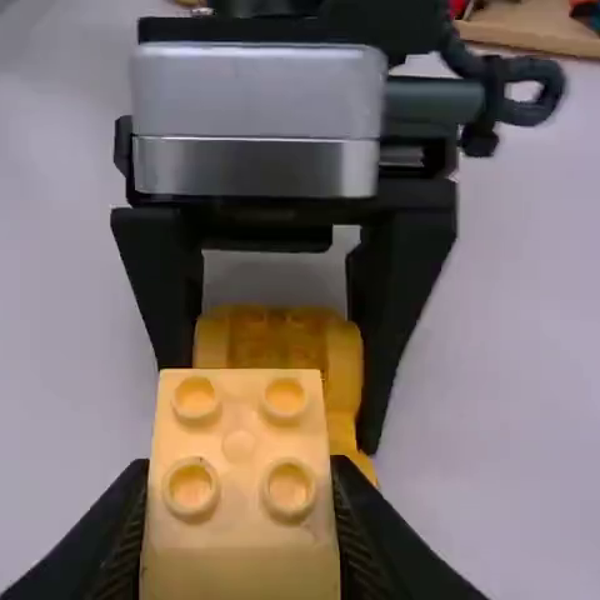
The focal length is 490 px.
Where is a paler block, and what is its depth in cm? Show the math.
Location: (241, 551)
Edge pixels: (148, 483), (331, 483)
Size in the image = 331 - 148 = 183 px
True size ~ 3.1 cm
Distance from the camera = focal length * true size / size in the image = 490 * 3.1 / 183 = 8.3 cm
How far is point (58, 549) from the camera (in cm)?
6.2
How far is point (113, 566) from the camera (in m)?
0.063
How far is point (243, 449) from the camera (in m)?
0.087
